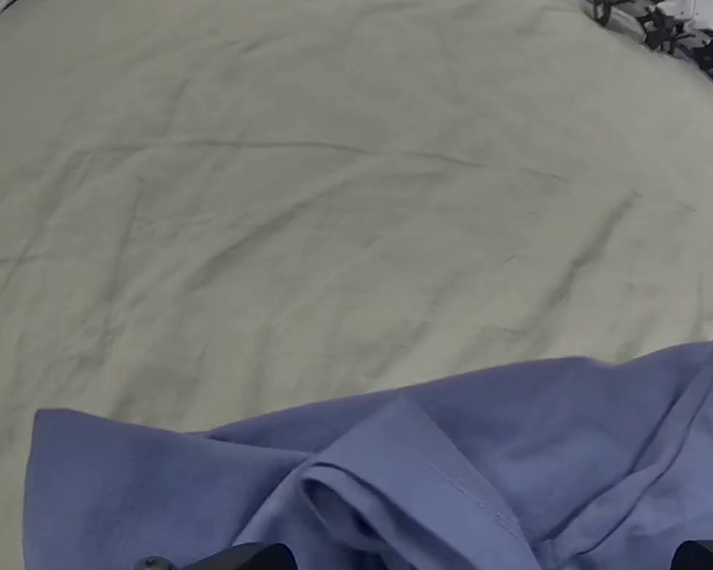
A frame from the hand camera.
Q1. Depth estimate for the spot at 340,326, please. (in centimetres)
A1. ~19.1 cm

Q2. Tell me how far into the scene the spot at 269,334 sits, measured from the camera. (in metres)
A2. ~0.186 m

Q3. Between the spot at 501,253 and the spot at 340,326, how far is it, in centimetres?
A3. ~10.3 cm

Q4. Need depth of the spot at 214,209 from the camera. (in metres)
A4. ~0.220 m

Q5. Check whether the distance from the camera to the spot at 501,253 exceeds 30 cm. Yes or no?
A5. no

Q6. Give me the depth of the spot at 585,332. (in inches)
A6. ~8.1 in

